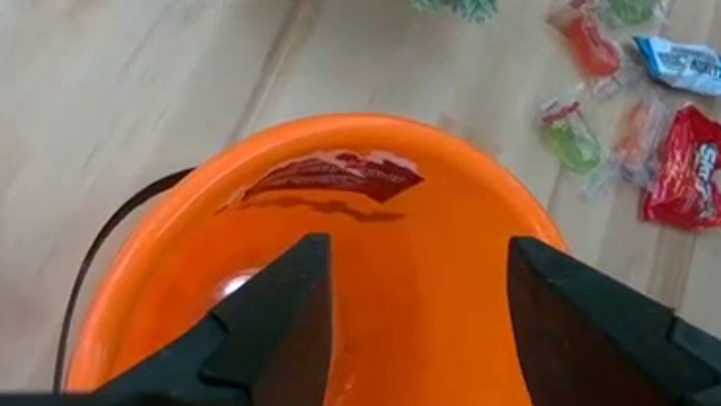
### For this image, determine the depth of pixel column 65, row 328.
In camera coordinates, pixel column 65, row 328 has a depth of 27.7 cm.

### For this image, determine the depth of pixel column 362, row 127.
In camera coordinates, pixel column 362, row 127 has a depth of 19.3 cm.

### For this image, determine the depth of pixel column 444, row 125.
In camera coordinates, pixel column 444, row 125 has a depth of 35.9 cm.

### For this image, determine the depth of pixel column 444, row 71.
In camera coordinates, pixel column 444, row 71 has a depth of 36.2 cm.

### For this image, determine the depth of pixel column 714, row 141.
In camera coordinates, pixel column 714, row 141 has a depth of 42.4 cm.

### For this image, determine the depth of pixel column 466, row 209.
In camera coordinates, pixel column 466, row 209 has a depth of 22.7 cm.

